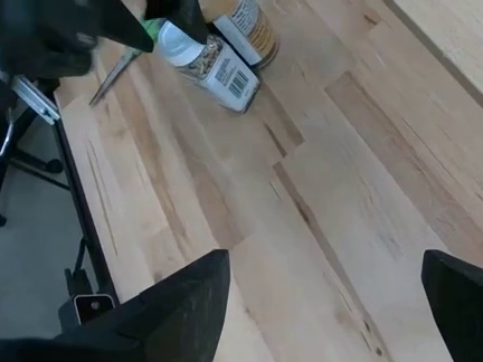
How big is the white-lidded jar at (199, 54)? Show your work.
Physical span: about 11.0 cm
Edge pixels: (162, 26), (252, 95)
Apparent span = sqrt((252 - 162)^2 + (95 - 26)^2) = 113 px
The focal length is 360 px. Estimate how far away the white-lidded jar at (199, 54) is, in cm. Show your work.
Depth = focal length * physical span / apparent span = 360 * 11.0 / 113 = 35.0 cm
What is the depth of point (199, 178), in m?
0.399
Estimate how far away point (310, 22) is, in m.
0.389
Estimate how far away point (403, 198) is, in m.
0.310
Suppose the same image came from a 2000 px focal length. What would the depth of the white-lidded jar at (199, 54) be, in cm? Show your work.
Depth = focal length * physical span / apparent span = 2000 * 11.0 / 113 = 194.7 cm
